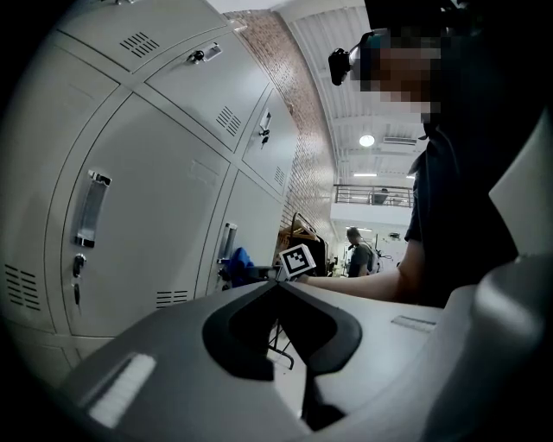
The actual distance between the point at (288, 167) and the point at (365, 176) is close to 5.73 meters.
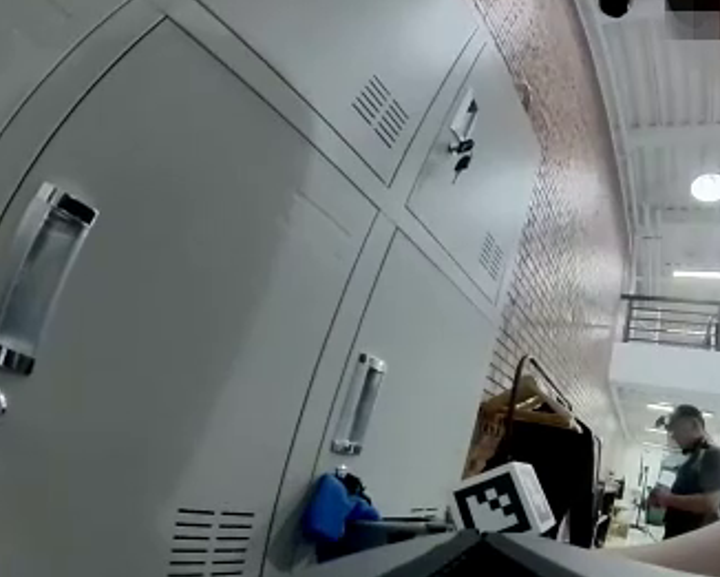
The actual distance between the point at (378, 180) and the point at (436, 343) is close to 0.21 meters.
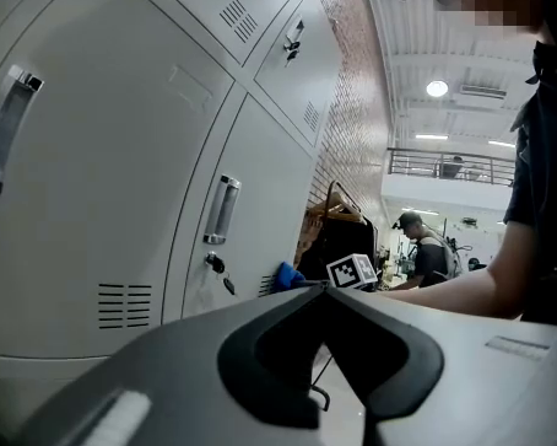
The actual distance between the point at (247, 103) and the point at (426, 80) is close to 5.21 meters.
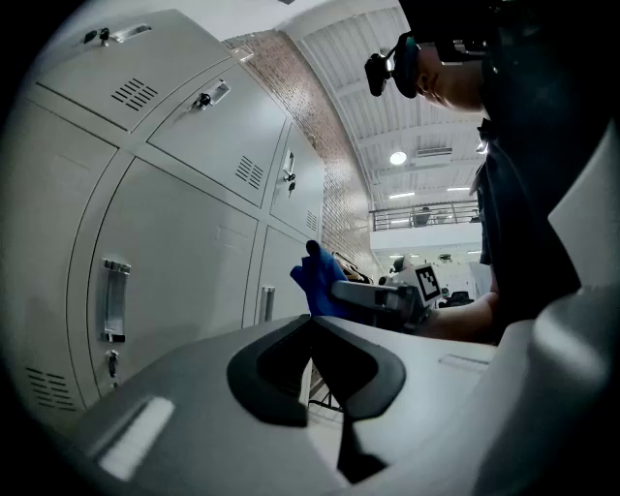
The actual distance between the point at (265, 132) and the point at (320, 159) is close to 0.40 meters.
